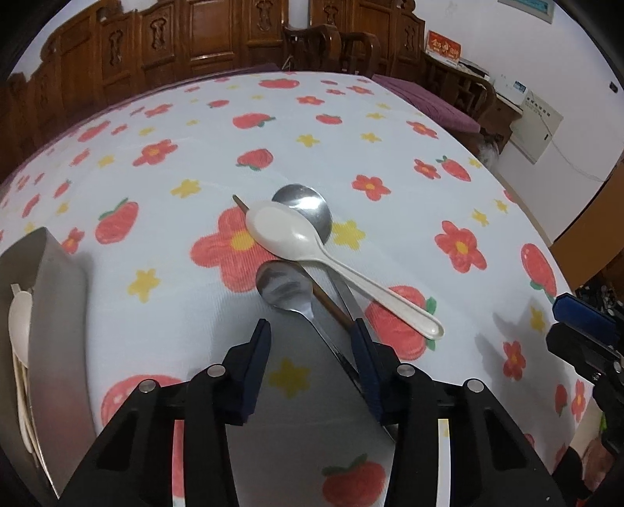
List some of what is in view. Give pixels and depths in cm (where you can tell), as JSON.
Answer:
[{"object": "smaller steel spoon", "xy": [287, 288], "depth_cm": 14.0}, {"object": "white plastic spoon", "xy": [307, 249], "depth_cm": 14.0}, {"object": "brown chopstick", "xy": [328, 304], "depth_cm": 14.0}, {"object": "large steel spoon", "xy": [307, 206], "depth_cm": 15.7}, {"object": "steel tray", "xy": [57, 330]}]

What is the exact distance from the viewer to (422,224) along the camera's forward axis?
18.8cm

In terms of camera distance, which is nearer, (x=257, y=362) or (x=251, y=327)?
(x=257, y=362)

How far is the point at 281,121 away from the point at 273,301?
0.235 metres

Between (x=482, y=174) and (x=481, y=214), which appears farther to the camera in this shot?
(x=482, y=174)

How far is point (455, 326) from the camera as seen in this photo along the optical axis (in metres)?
0.142

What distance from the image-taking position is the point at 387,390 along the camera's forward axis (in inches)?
2.78

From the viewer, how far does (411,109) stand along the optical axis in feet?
1.196

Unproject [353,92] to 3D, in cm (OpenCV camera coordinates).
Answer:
(8.0, -32.9, 36.5)

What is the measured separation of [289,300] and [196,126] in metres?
0.259

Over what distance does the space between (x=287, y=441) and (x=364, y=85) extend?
0.587m

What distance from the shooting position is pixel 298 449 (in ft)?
0.315

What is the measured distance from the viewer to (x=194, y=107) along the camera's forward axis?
278mm

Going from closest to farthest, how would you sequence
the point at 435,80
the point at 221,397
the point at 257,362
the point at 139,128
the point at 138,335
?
the point at 221,397 → the point at 257,362 → the point at 138,335 → the point at 139,128 → the point at 435,80

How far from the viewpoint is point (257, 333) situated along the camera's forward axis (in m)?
0.103

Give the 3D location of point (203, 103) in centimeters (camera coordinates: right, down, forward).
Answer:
(-17.1, -25.5, 28.8)

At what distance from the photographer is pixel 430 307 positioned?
147 mm

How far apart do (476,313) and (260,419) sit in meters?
0.164
